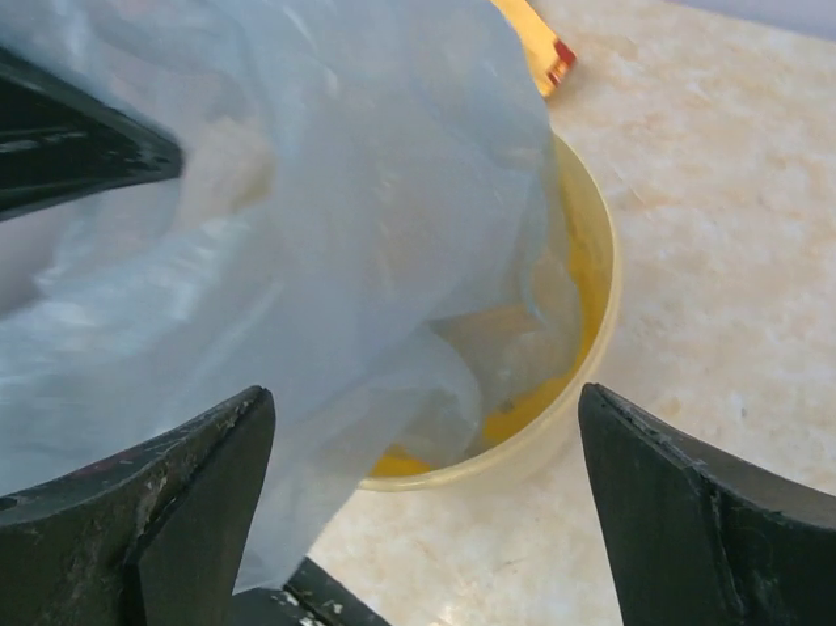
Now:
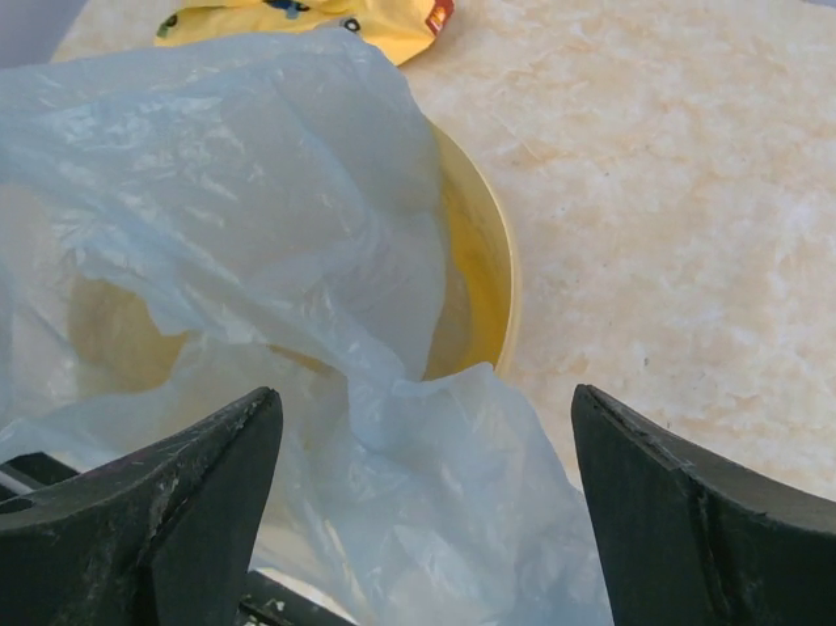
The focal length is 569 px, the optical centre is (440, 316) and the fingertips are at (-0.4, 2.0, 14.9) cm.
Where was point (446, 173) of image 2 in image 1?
[556, 177]
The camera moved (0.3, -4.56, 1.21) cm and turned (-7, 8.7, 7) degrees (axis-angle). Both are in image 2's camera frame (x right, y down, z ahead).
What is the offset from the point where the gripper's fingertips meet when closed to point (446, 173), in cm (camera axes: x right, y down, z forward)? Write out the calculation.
Same point in image 1: (556, 177)
Lens distortion: small
Without the rotation = (556, 177) rotated by (7, -8.7, -7) degrees = (449, 96)
Shift in y = 96 − 173 = -77 px
Pixels from centre = 96 − 316 = -220 px
Depth = (focal length × move down − pixels from centre × move ahead) / shift = (569 × (-4.56) − (-220) × 1.21) / (-77) = (-2594.64 − (-266.2)) / (-77) = -2328.44 / (-77) = 30.2 cm
Right of the camera = (x − centre x) × depth / focal length = (446 − 440) × 30.2 / 569 = 0.3 cm
Down from the camera = (y − centre y) × depth / focal length = (173 − 316) × 30.2 / 569 = -7.6 cm
From the fingertips = (right, down, depth) − fingertips = (0.3, -7.6, 30.2) − (-0.4, 2.0, 14.9) = (0.7, -9.6, 15.3) cm
Between the fingers? no
